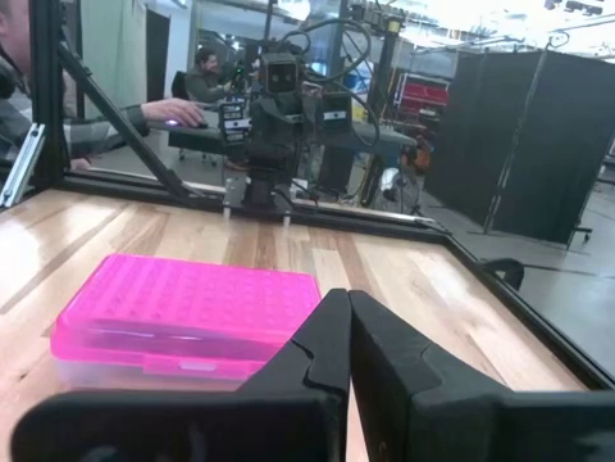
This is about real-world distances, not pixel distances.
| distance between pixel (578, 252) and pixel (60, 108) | 4507 mm |
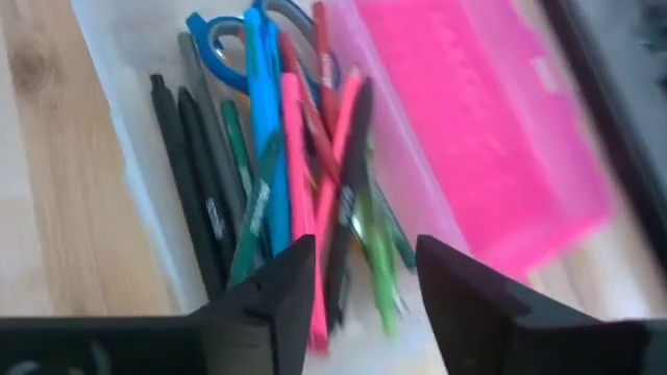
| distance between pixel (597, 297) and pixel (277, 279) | 280 mm |
